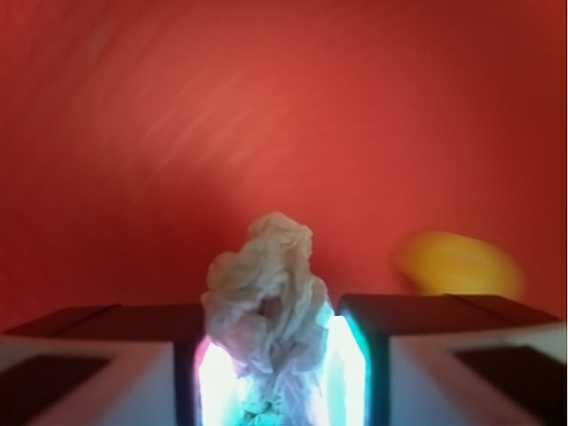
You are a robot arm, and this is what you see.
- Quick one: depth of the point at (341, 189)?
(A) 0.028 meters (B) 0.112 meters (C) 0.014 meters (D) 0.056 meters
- B
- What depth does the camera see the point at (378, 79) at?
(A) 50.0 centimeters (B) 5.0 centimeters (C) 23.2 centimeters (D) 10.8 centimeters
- D
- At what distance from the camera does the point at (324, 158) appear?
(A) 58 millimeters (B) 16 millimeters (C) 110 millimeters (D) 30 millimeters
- C
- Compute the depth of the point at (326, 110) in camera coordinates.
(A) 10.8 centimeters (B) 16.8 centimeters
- A
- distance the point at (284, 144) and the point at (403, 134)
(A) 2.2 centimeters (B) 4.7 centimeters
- B
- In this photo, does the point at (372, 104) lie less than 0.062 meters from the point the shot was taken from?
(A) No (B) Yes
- A
